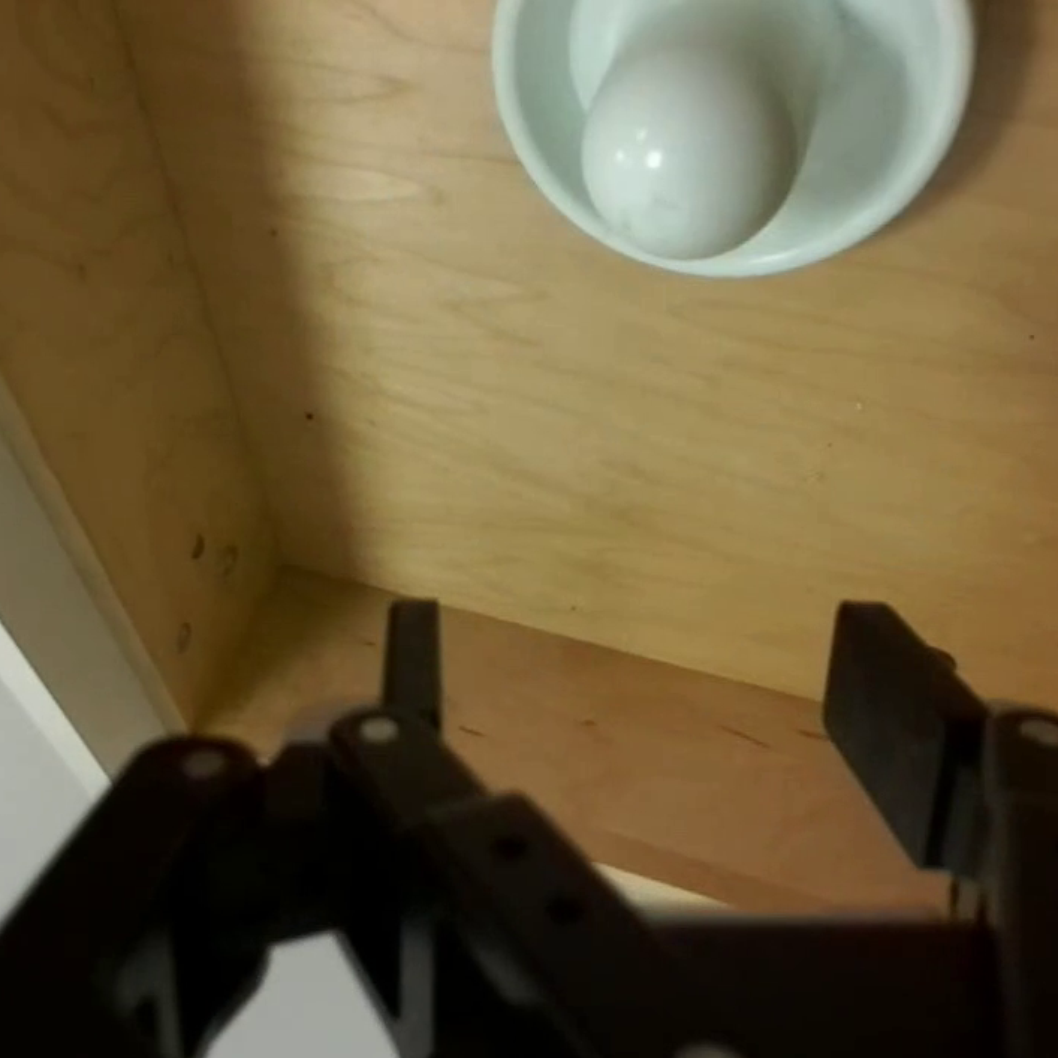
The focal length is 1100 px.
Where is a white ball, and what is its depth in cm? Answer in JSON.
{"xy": [689, 159], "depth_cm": 19.8}
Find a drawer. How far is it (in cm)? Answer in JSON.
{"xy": [662, 437], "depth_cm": 33.8}
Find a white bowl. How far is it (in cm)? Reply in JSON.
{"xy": [888, 121], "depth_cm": 21.8}
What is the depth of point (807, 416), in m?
0.311
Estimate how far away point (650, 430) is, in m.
0.337
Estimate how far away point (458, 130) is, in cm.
28.0
